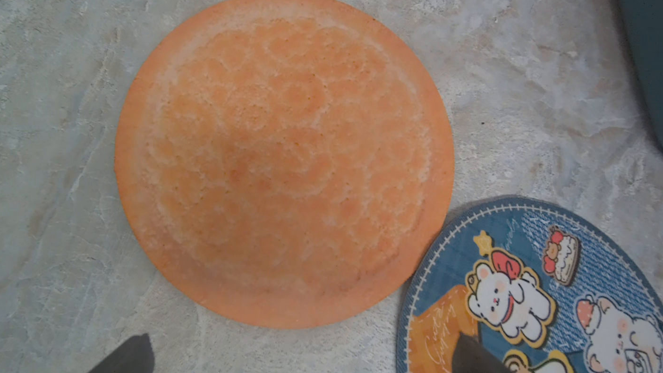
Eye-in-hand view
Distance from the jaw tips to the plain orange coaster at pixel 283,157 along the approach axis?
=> 10.7 centimetres
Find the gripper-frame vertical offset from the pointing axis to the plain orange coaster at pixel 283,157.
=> 0.3 centimetres up
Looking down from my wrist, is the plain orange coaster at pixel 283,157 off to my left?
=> yes
